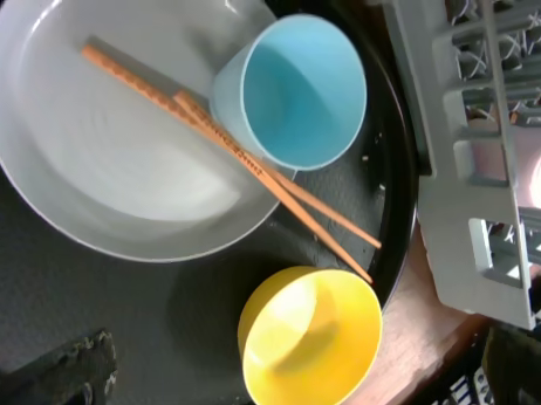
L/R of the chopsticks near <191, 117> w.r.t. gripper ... left
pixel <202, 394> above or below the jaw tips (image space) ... below
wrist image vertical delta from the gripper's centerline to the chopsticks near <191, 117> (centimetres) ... up: 2
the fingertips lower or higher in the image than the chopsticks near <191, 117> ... lower
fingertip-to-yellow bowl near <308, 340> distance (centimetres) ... 25
